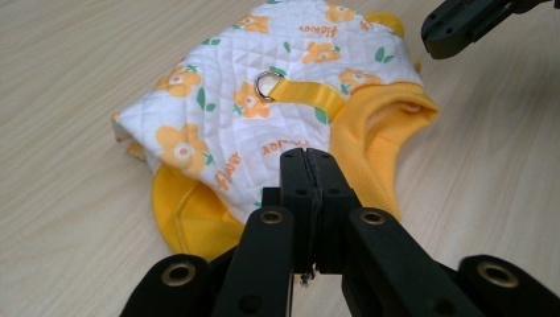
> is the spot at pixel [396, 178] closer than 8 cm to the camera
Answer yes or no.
no
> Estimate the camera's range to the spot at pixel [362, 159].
14.7 cm
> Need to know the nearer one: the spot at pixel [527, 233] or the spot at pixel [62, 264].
the spot at pixel [62, 264]
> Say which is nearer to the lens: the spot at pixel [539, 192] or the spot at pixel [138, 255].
the spot at pixel [138, 255]
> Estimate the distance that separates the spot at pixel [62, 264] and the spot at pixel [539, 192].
29.3 cm
